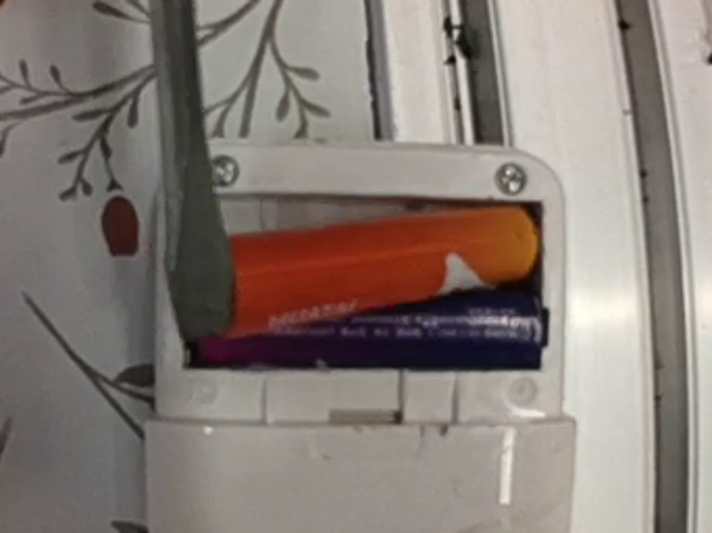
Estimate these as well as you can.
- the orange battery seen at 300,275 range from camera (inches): 3
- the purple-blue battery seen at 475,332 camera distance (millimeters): 86
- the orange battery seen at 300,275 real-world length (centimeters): 4
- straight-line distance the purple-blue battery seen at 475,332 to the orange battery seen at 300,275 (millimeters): 22
